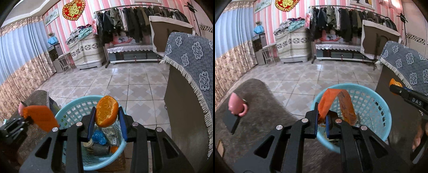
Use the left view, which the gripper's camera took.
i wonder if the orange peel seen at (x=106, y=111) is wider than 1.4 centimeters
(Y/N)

Y

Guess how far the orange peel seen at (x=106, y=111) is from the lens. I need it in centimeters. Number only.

10.2

